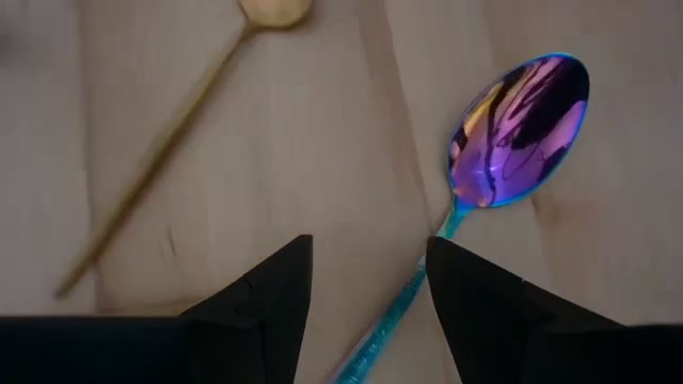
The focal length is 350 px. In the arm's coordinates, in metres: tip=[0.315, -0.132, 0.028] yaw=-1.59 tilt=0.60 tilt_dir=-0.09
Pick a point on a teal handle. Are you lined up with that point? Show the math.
Teal handle: at (397, 313)
Going straight down, the gripper lands at: (364, 262)
Gap right in the picture: about 0.013 m
Gap up in the picture: about -0.021 m
Picture right, in the arm's axes = (cos(yaw), sin(yaw)) = (cos(-1.59), sin(-1.59)) = (-0.019, -1.000)
Picture up, in the arm's axes = (-sin(yaw), cos(yaw)) = (1.000, -0.019)
Move = gap right * picture right + gap up * picture up = 0.013 * (-0.019, -1.000) + (-0.021) * (1.000, -0.019) = (-0.021, -0.013) m
Target = tip + move = (0.315, -0.132) + (-0.021, -0.013) = (0.294, -0.145) m
Length of the move = sqrt((-0.021)^2 + (-0.013)^2) = 0.025 m
Lined up (within 0.02 m)? 0.025 >= 0.02, so no
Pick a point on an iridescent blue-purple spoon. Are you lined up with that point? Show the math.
Iridescent blue-purple spoon: at (522, 128)
Going straight down, the gripper lands at: (364, 262)
Gap right in the picture: about 0.059 m
Gap up in the picture: about 0.049 m
Picture right, in the arm's axes = (cos(yaw), sin(yaw)) = (cos(-1.59), sin(-1.59)) = (-0.019, -1.000)
Picture up, in the arm's axes = (-sin(yaw), cos(yaw)) = (1.000, -0.019)
Move = gap right * picture right + gap up * picture up = 0.059 * (-0.019, -1.000) + 0.049 * (1.000, -0.019) = (0.048, -0.060) m
Target = tip + move = (0.315, -0.132) + (0.048, -0.060) = (0.363, -0.192) m
Length of the move = sqrt(0.048^2 + (-0.060)^2) = 0.077 m
Lined up (within 0.02 m)? 0.077 >= 0.02, so no
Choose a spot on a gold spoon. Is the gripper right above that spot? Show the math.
Gold spoon: at (177, 131)
Going straight down, the gripper lands at: (364, 262)
Gap right in the picture: about -0.082 m
Gap up in the picture: about 0.056 m
Picture right, in the arm's axes = (cos(yaw), sin(yaw)) = (cos(-1.59), sin(-1.59)) = (-0.019, -1.000)
Picture up, in the arm's axes = (-sin(yaw), cos(yaw)) = (1.000, -0.019)
Move = gap right * picture right + gap up * picture up = -0.082 * (-0.019, -1.000) + 0.056 * (1.000, -0.019) = (0.058, 0.081) m
Target = tip + move = (0.315, -0.132) + (0.058, 0.081) = (0.373, -0.051) m
Length of the move = sqrt(0.058^2 + 0.081^2) = 0.100 m
Lined up (within 0.02 m)? 0.100 >= 0.02, so no
